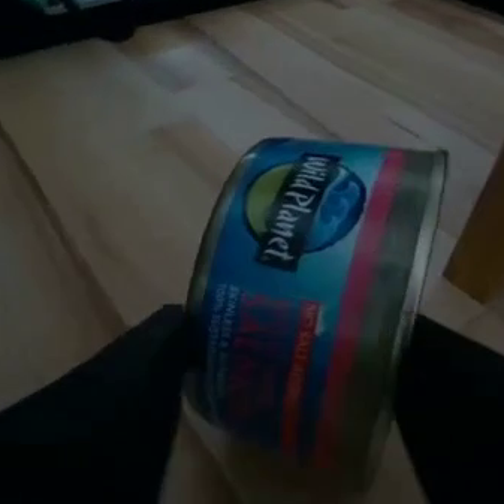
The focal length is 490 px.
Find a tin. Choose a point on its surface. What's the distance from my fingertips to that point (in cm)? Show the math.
Where the fingertips would meet: pixel (286, 320), depth ≈ 10.9 cm
Tin: pixel (317, 289), depth ≈ 8.9 cm
Ahead = object depth - fingertip depth = 8.9 - 10.9 = -2.0 cm
Right of the fingertips ≈ 0.4 cm
Down from the fingertips ≈ -0.9 cm
Distance = √(ahead² + right² + down²) = √((-2.0)² + 0.4² + (-0.9)²) = 2.2 cm
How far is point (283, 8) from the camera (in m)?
0.396
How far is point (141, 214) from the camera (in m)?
0.216
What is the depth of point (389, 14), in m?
0.391
